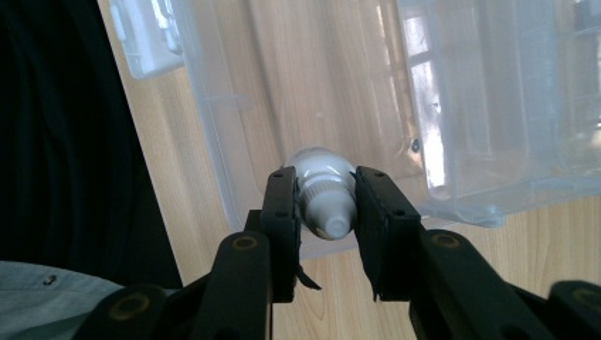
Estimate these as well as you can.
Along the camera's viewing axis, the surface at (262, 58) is 26 centimeters out.
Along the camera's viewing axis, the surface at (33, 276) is 30 centimeters out.
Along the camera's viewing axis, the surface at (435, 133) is 28 centimeters out.
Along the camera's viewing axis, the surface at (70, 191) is 28 centimeters out.
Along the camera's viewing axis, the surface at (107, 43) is 29 centimeters out.
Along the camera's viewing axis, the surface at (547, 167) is 29 centimeters out.
